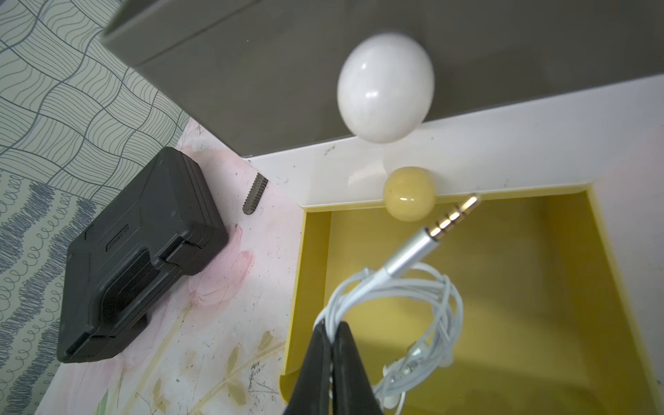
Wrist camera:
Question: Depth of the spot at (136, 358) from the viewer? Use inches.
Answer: 12.2 inches

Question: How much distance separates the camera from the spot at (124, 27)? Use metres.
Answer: 0.076 metres

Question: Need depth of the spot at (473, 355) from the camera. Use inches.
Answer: 6.9 inches

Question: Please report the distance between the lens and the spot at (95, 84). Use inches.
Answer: 16.0 inches

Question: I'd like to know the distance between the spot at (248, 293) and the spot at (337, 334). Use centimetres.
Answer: 22.3 centimetres

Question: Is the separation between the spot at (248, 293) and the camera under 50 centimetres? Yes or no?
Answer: Yes

